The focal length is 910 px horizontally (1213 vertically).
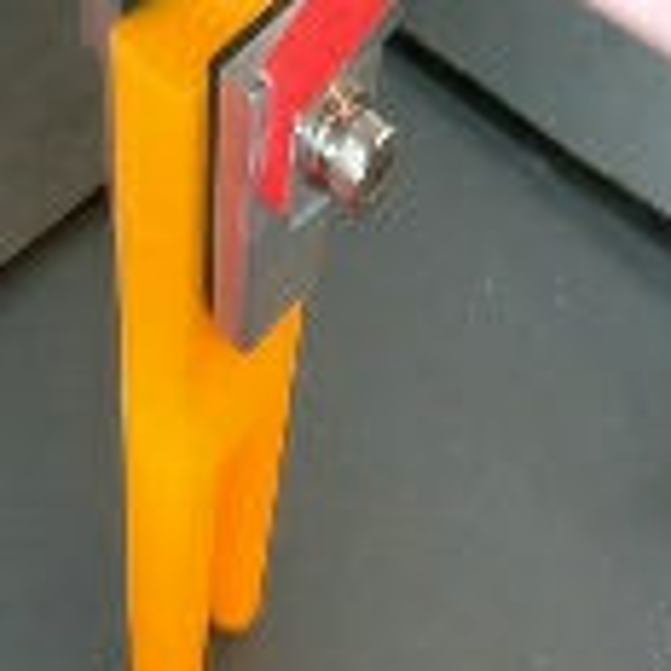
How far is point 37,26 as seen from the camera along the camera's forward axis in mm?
292

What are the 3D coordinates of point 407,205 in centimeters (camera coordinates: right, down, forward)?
(2.4, -3.5, 33.6)

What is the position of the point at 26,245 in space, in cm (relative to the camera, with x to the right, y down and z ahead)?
(-10.2, -2.3, 28.8)

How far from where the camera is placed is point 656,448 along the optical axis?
296 mm

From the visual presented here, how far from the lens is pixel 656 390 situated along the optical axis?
0.308m

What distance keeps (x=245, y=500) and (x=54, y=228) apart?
0.138 m

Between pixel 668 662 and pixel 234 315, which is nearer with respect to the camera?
pixel 234 315

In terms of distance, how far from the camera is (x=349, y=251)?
32.0 centimetres

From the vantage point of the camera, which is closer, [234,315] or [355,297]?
[234,315]

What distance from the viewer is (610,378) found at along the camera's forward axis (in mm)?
307

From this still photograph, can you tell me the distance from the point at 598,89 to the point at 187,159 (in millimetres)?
248

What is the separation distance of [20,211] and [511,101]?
18.3 cm

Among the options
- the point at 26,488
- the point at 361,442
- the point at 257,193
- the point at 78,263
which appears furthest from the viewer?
the point at 78,263

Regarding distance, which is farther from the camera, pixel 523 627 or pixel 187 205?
pixel 523 627

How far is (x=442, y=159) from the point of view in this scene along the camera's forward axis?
1.153 ft

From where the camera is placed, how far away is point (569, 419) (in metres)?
0.296

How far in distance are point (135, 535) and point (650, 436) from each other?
0.583 ft

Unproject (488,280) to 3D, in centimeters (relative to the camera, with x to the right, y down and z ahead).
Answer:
(5.0, -1.4, 32.2)

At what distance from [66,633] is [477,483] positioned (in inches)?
4.92

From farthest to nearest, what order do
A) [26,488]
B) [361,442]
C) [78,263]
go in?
[78,263] → [361,442] → [26,488]

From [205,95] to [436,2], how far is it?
262mm

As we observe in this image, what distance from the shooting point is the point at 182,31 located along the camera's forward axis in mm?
126

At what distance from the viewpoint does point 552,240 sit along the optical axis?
1.103 ft
